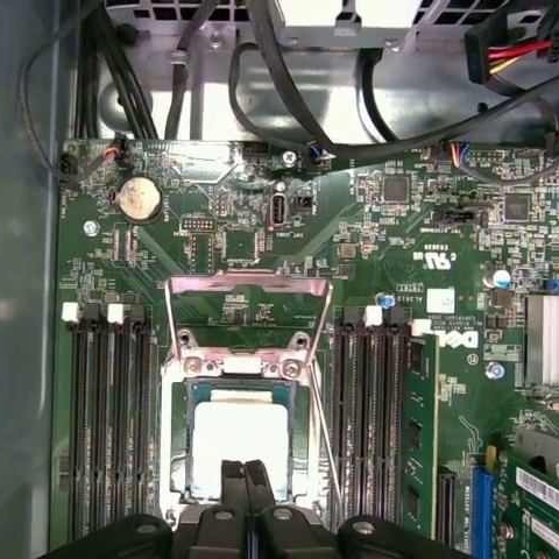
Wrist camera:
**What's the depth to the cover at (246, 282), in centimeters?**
22.1cm

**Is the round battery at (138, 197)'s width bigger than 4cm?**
no

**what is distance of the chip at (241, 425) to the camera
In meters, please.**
0.211m

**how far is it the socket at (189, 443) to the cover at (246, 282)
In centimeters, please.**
8.1cm

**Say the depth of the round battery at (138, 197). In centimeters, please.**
21.7cm

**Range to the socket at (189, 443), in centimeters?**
21.7cm

